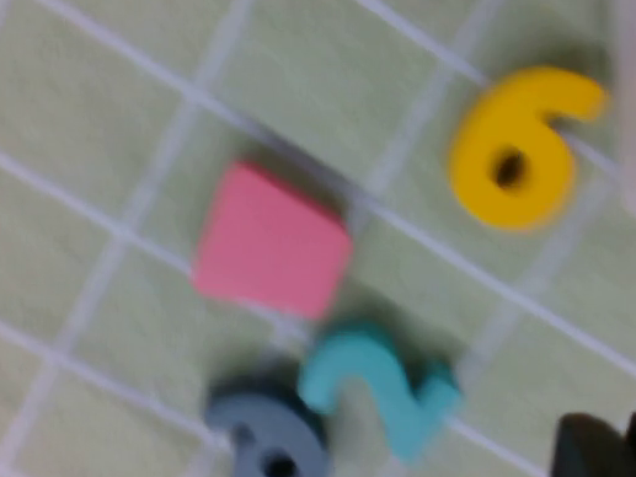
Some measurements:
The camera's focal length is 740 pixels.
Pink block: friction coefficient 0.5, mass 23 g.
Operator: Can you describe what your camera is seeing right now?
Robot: A few brightly coloured pieces are lying on a pale green surface crossed by whitish grid lines. There is a pink block, a yellow piece shaped like a 6 or 9, a teal curved piece and a dark grey piece cut off by the bottom edge. The picture is rather blurry, and something dark shows in the lower right corner.
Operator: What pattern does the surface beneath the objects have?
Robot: It has a grid of pale, whitish lines running diagonally across it.
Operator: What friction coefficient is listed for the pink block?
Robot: It is 0.5.
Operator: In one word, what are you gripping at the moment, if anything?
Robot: Nothing
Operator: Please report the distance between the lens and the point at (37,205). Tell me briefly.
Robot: Somewhere near 0.204 m.
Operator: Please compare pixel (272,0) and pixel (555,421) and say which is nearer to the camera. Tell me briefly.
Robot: That would be pixel (272,0).
